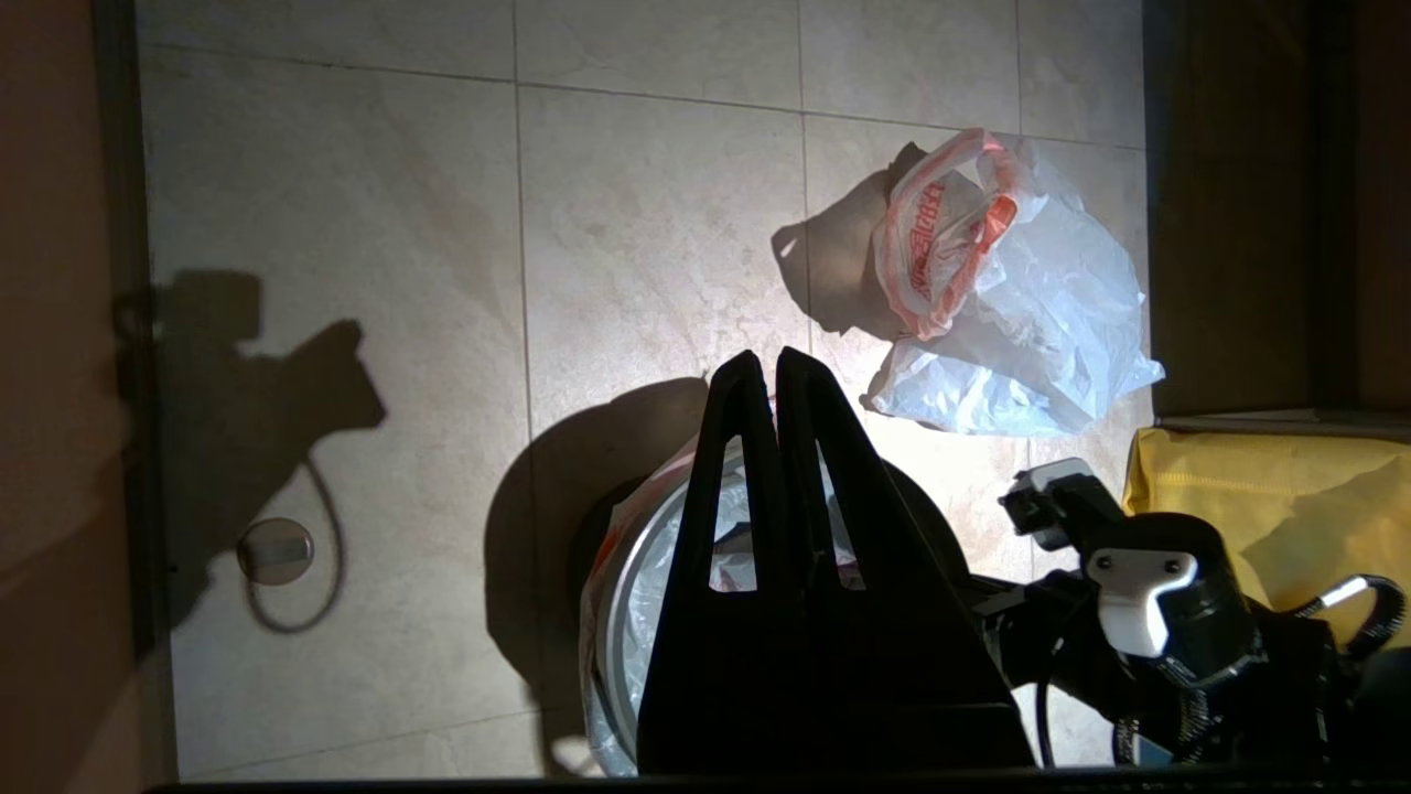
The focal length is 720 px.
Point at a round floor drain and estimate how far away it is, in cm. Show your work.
Pixel: (277, 544)
Edges: (275, 518), (275, 585)
Size in the image = 585 - 518 = 67 px
Actual size ~ 6.0 cm
Distance from the camera = focal length * actual size / size in the image = 720 * 6.0 / 67 = 64.5 cm
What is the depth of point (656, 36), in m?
0.754
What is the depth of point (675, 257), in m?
0.757
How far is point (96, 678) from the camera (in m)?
0.502
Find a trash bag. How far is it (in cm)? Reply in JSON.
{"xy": [1016, 296], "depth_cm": 54.4}
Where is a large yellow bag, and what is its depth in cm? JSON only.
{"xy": [1301, 497], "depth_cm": 77.3}
